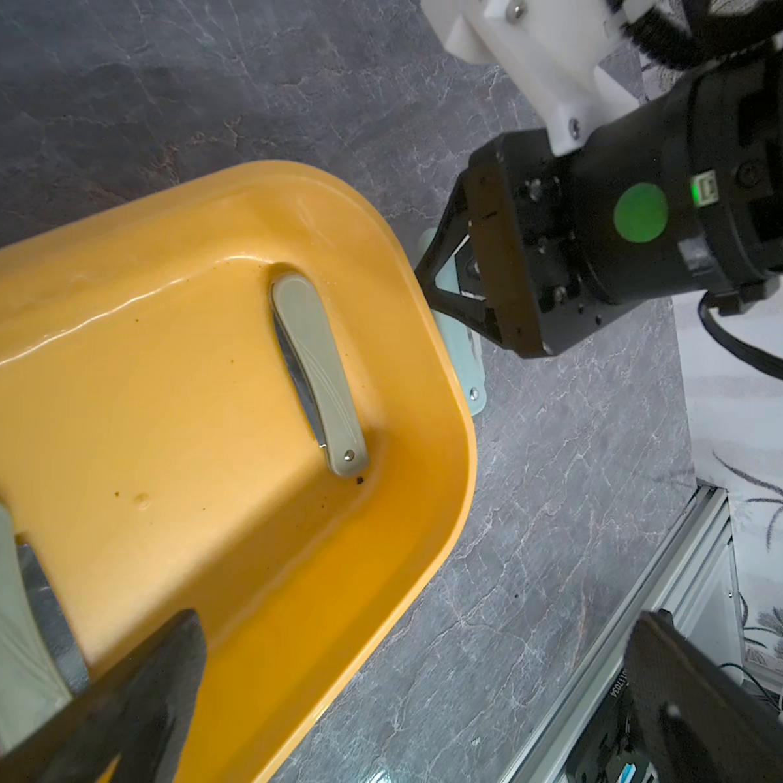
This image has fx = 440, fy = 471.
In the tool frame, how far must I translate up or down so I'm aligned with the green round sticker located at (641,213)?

Move 73 mm up.

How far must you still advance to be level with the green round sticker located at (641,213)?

Looks like 69 mm.

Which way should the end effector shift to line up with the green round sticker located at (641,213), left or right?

From what I can see, right.

